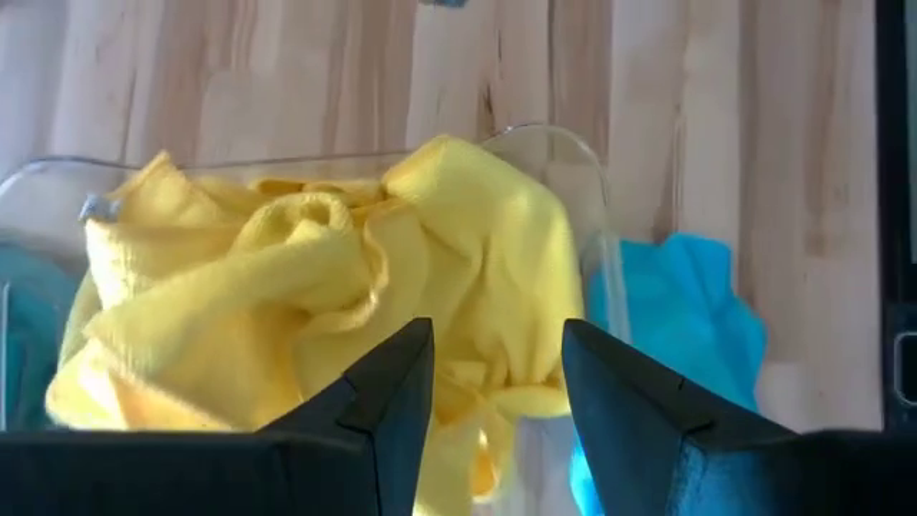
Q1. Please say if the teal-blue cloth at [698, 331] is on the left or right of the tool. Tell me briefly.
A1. Easy: right.

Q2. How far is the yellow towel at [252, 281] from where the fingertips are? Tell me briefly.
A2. Approximately 10.4 centimeters.

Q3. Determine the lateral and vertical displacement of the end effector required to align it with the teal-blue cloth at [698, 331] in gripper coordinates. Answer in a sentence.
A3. Shift 12.4 centimeters right and 7.2 centimeters down.

